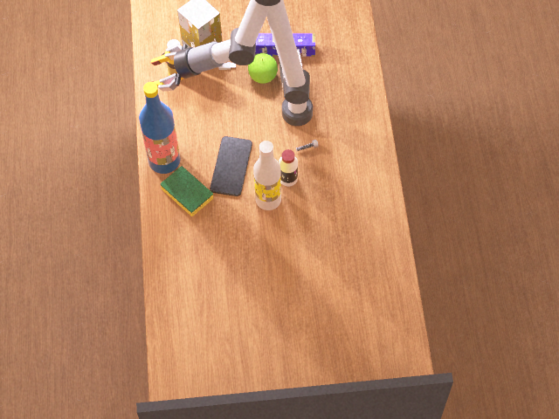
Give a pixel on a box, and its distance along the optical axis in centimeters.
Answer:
(199,24), 274.2 centimeters

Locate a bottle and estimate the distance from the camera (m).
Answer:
[267,178], 2.577 m

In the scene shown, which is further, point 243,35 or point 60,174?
point 60,174

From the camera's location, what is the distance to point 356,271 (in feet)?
8.61

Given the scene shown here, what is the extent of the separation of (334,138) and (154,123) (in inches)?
18.13

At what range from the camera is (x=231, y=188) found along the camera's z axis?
272.2 cm

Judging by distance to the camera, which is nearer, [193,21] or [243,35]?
[243,35]

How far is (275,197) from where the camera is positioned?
266.0 cm

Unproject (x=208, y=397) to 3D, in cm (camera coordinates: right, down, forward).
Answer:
(-14.1, 37.3, 232.0)

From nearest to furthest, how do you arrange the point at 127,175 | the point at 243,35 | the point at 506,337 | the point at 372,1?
the point at 243,35 → the point at 506,337 → the point at 127,175 → the point at 372,1

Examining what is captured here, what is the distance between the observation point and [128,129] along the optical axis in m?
3.81

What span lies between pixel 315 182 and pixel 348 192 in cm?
7.9

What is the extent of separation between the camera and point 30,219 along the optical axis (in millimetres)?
3651

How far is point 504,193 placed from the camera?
3.67 meters

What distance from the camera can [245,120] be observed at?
9.249 ft

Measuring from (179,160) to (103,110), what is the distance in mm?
1156

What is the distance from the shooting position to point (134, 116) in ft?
12.56

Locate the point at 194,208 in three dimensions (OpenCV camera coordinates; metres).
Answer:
(-0.195, -0.003, 2.679)

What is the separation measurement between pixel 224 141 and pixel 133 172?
39.51 inches
